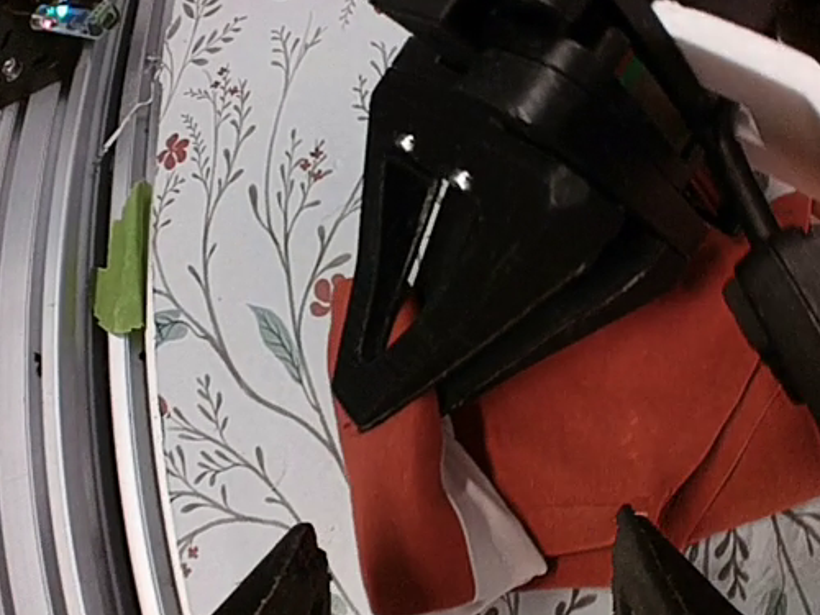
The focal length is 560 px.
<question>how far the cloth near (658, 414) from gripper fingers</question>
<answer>approx. 0.070 meters</answer>
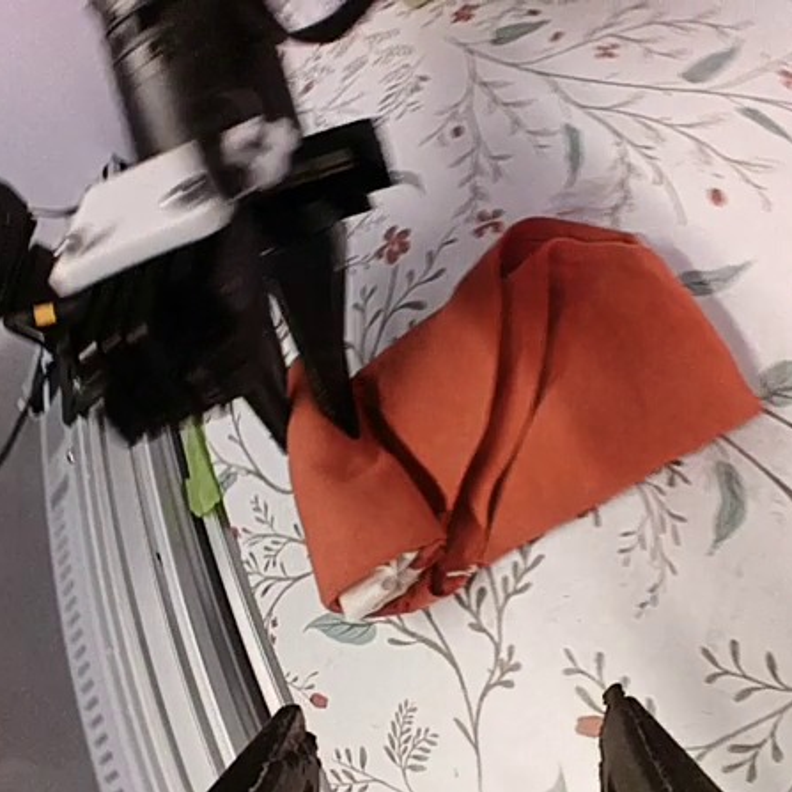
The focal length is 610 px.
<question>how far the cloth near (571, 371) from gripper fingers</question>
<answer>approx. 0.121 meters</answer>
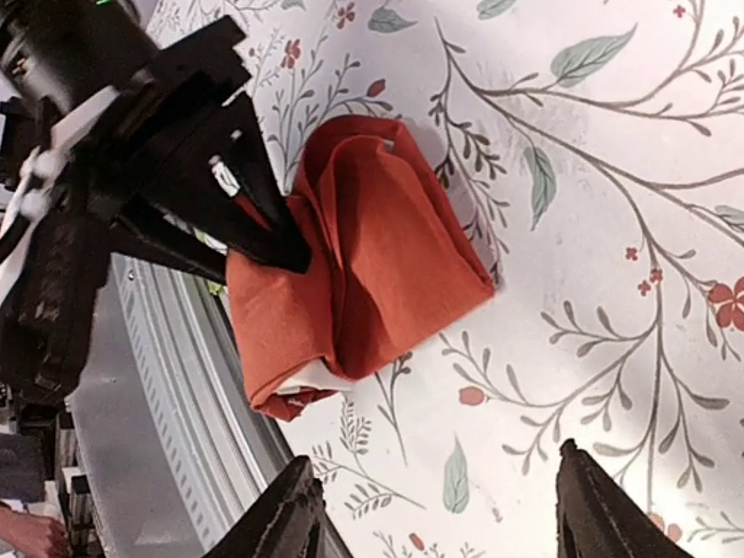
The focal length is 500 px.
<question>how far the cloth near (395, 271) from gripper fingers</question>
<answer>approx. 0.091 meters</answer>
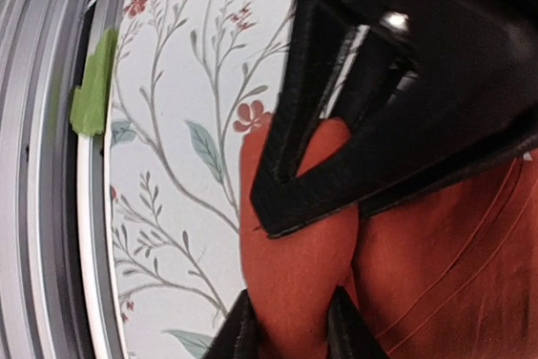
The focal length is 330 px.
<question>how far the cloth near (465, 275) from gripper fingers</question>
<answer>approx. 0.064 meters</answer>
